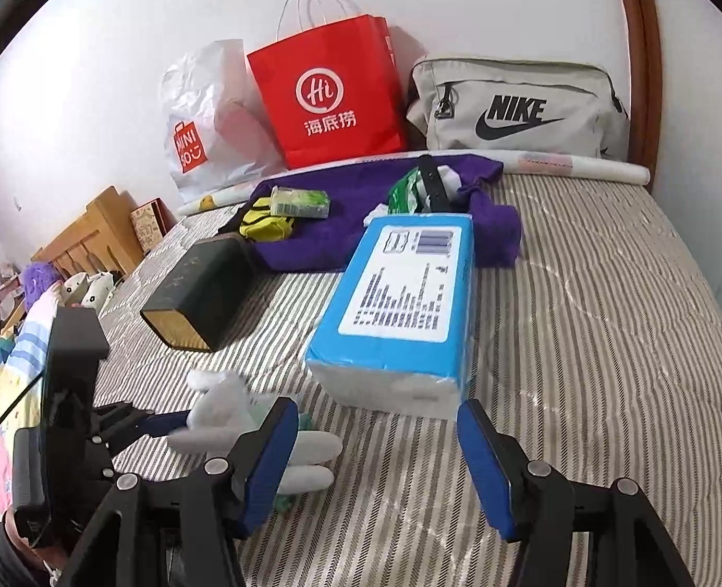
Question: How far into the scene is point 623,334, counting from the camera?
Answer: 19.4 centimeters

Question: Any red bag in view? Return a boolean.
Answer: true

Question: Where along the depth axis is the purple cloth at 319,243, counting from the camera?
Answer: 31.9 centimeters

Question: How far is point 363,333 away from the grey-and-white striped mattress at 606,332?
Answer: 19.6 centimeters

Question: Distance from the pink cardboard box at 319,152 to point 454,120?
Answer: No pink cardboard box in view, so I can't say.

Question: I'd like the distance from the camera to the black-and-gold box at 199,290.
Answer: 27.8 centimeters

